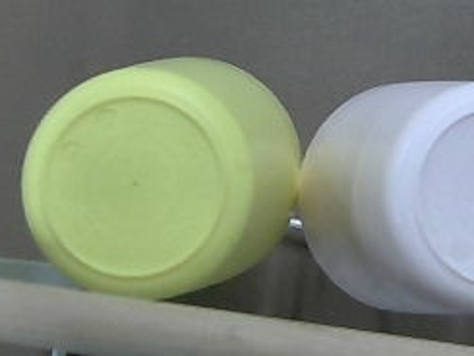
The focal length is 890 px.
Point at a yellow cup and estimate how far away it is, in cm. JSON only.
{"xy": [163, 165], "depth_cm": 21.9}
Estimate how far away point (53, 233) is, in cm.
21.6
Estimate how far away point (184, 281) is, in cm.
21.7
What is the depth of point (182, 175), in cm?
21.8
